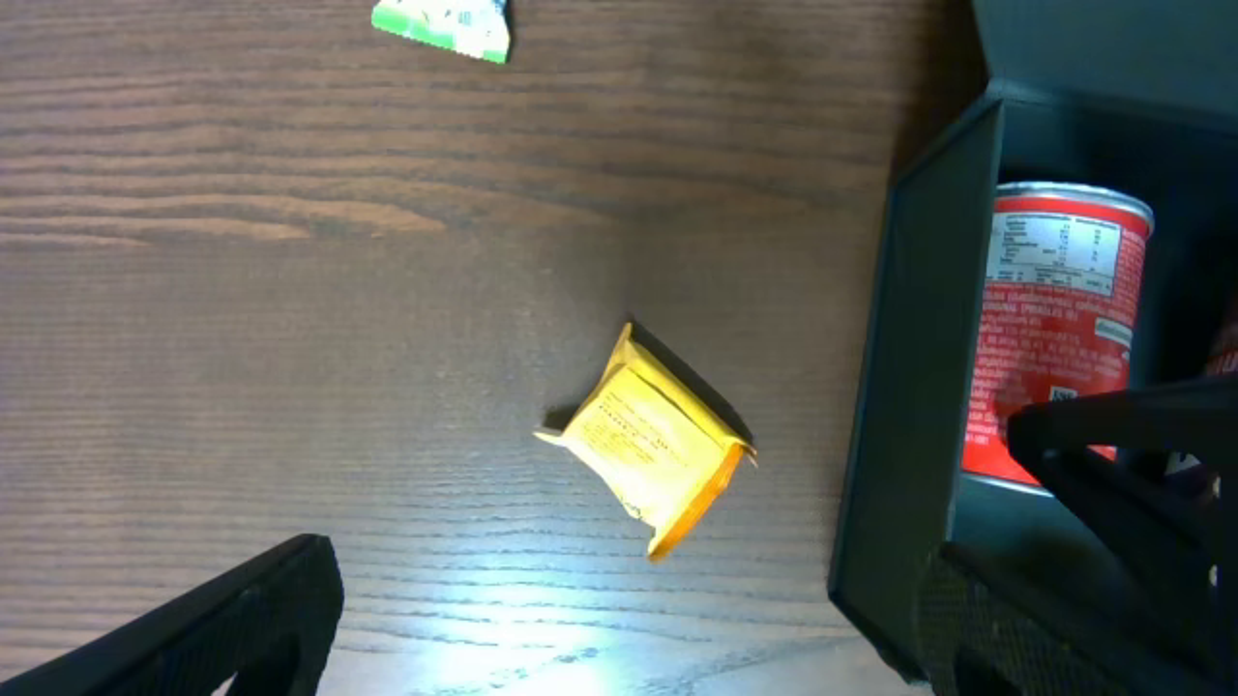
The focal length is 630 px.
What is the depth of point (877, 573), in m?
0.222
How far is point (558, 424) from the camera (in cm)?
26.9
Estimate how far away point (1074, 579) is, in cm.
25.7
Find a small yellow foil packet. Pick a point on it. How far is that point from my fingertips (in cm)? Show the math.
Where the fingertips would meet: at (617, 571), depth ~ 9.5 cm
Small yellow foil packet: at (647, 435), depth ~ 24.1 cm
Ahead = object depth - fingertip depth = 24.1 - 9.5 = 14.6 cm
Right of the fingertips ~ 1.0 cm
Down from the fingertips ~ 0.0 cm
Straight-line distance = sqrt(ahead**2 + right**2 + down**2) = sqrt(14.6**2 + 1.0**2 + 0.0**2) = 14.6 cm
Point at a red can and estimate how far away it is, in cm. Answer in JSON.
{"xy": [1072, 231], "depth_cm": 20.3}
